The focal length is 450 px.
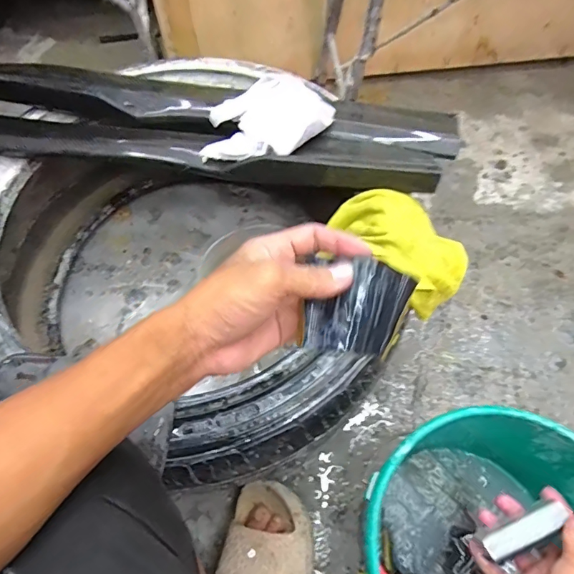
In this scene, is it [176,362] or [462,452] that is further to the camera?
[462,452]

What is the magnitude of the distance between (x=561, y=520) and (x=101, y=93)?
0.810 metres

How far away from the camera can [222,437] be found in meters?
0.481

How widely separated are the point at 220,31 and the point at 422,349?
775 millimetres

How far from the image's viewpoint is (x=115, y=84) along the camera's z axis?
2.448 feet

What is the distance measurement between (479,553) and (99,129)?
791mm

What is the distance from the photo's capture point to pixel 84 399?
258 mm

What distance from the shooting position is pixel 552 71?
1176mm

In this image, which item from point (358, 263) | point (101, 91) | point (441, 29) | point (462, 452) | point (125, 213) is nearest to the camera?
point (358, 263)

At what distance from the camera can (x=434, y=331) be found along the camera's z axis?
80.0 cm

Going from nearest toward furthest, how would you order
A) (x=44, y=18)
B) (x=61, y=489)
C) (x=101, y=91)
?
(x=61, y=489)
(x=101, y=91)
(x=44, y=18)

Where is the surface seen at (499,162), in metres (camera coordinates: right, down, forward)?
(0.475, -0.279, 0.996)

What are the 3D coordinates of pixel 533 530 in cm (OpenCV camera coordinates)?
(23.2, 22.9, 41.9)

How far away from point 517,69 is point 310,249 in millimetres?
1152

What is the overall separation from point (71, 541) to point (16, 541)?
1.35 inches

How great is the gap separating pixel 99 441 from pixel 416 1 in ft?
3.460

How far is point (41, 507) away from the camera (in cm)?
24.1

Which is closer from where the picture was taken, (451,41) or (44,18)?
(451,41)

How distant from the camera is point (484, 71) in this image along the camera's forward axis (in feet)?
3.788

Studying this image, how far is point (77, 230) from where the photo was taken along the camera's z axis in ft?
2.940

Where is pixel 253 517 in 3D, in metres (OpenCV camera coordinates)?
(-0.047, 0.324, 0.625)

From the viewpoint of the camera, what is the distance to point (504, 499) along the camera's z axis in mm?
474

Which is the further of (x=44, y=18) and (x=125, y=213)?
(x=44, y=18)
